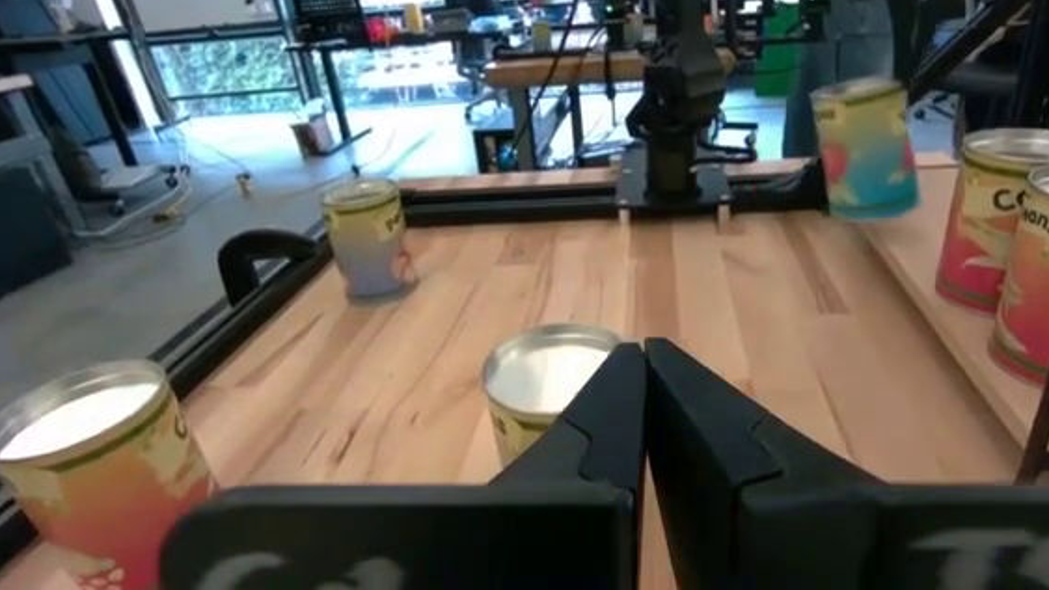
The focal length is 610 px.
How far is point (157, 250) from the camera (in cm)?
295.3
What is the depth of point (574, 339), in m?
0.285
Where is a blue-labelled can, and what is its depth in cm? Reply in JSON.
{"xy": [865, 144], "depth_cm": 44.3}
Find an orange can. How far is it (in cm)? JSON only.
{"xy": [95, 453], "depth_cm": 24.9}
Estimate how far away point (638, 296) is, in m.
0.513
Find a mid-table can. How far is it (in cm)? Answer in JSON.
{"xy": [546, 360], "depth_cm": 27.4}
